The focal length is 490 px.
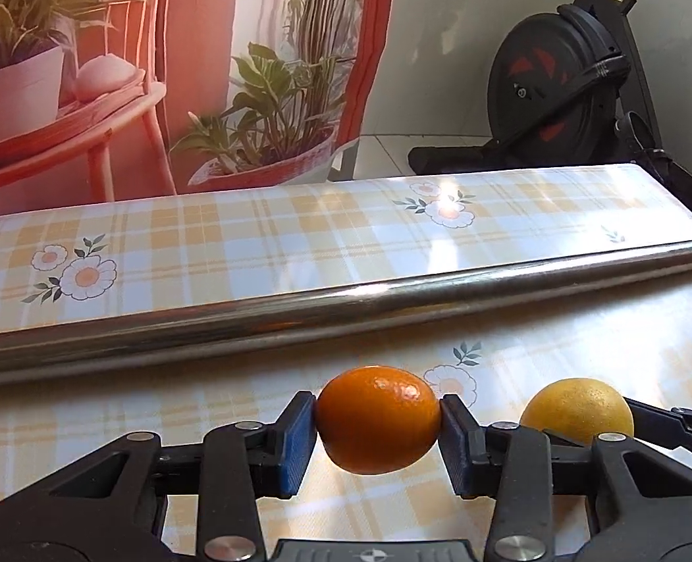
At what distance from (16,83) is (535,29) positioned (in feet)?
3.887

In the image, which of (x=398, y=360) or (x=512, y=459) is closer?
(x=512, y=459)

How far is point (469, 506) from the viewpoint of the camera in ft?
0.696

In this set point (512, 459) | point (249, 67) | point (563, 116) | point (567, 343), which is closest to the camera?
point (512, 459)

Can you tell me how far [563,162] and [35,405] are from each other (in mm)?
1192

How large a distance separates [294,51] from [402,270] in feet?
1.840

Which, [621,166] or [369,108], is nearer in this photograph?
[621,166]

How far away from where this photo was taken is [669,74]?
3.296ft

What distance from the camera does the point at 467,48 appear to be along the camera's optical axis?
133.7cm

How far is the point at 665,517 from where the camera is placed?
0.057 m

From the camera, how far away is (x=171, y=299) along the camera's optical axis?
281 millimetres

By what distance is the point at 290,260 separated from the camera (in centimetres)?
32.0

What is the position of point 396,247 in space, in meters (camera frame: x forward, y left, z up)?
(0.343, -0.035, 0.024)

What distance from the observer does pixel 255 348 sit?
25.0 cm

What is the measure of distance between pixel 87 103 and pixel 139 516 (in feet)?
1.822

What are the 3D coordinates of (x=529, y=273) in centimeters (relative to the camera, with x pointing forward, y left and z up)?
(29.7, -11.6, 0.5)

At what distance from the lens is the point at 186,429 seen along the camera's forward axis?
0.223 meters
